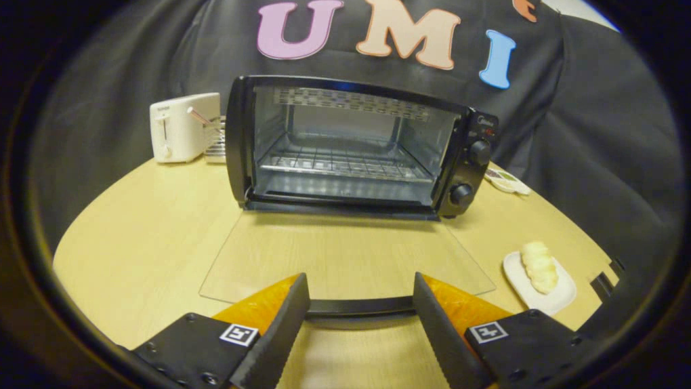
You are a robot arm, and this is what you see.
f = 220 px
Does the spot at pixel 346,238 sit beyond the 200 millimetres mark from the camera? True or false? true
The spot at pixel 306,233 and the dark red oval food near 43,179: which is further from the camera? I don't see a dark red oval food.
In this picture, how far from the camera is the white toaster near 180,127? 354 millimetres
Is the spot at pixel 477,100 located more distant from the camera compared to the spot at pixel 451,135? True or false? true
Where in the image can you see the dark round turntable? This photo doesn't show any dark round turntable.
Where in the image can you see the food? 539,265
